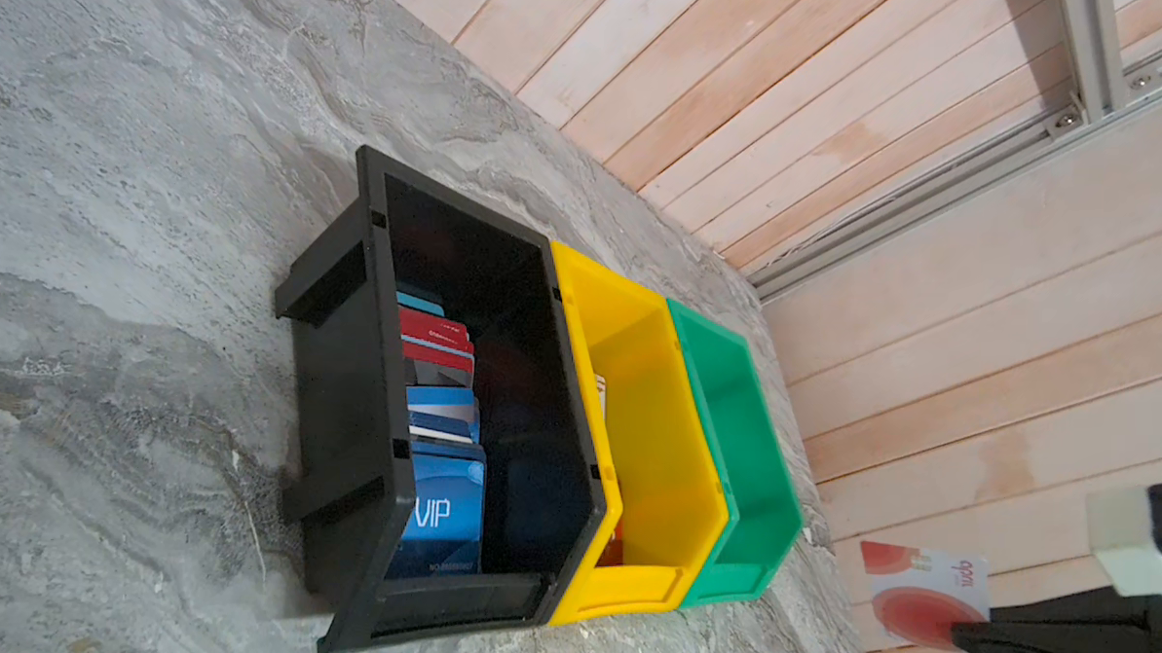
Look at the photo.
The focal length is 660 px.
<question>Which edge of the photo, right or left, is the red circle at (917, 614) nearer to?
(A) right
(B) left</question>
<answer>A</answer>
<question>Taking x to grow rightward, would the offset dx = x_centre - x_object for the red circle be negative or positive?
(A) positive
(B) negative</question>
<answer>B</answer>
